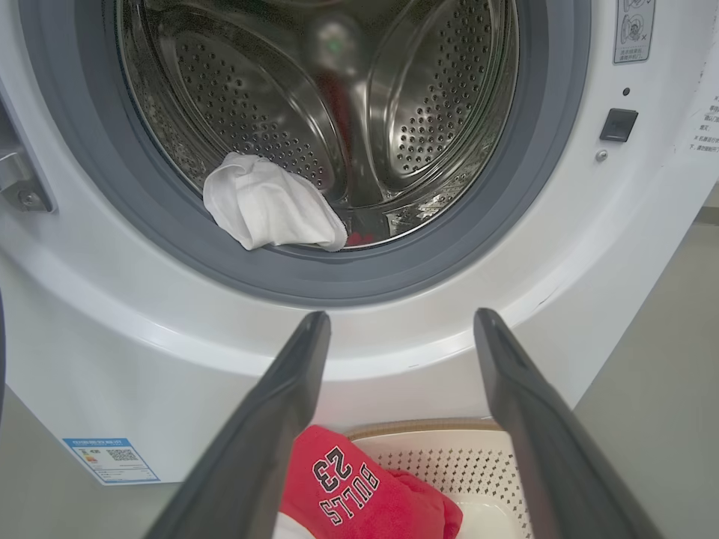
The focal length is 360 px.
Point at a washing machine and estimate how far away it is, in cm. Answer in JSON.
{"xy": [508, 132], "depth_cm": 28.0}
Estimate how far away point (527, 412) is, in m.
0.072
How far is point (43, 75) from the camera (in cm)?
19.5
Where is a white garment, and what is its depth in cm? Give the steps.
Position in the image: (266, 204)
Endpoints: (207, 178), (342, 247)
Apparent span = √((342 − 207)² + (247 − 178)²) = 152 px
Physical span ≈ 13.7 cm
Distance from the camera = focal length × physical span / apparent span = 360 × 13.7 / 152 = 32.4 cm
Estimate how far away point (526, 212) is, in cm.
29.7
